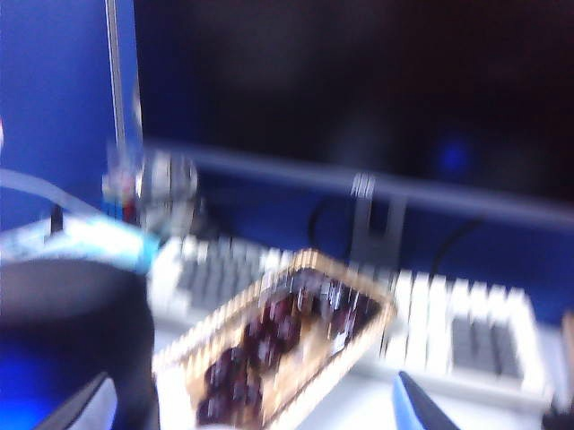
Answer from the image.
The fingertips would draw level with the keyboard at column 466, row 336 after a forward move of 23 centimetres.
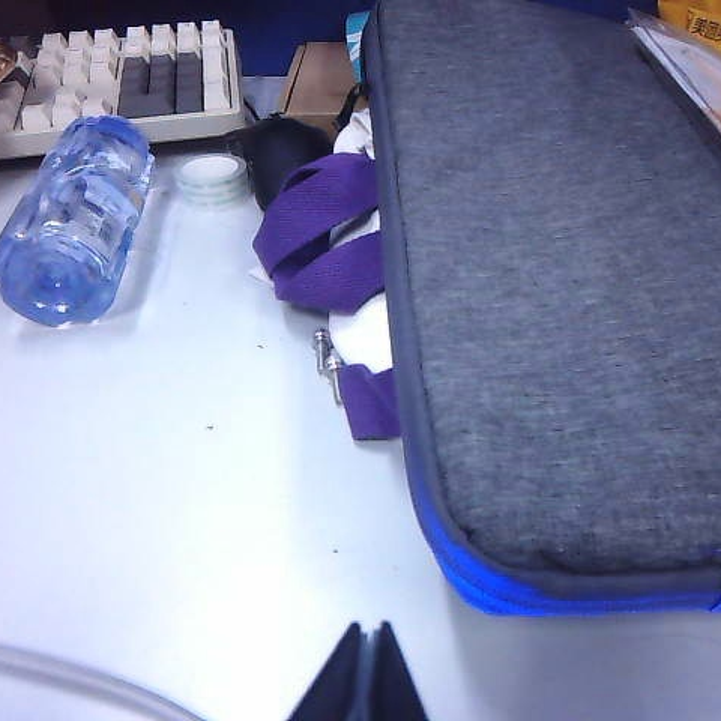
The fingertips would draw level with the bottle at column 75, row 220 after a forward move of 25 centimetres.
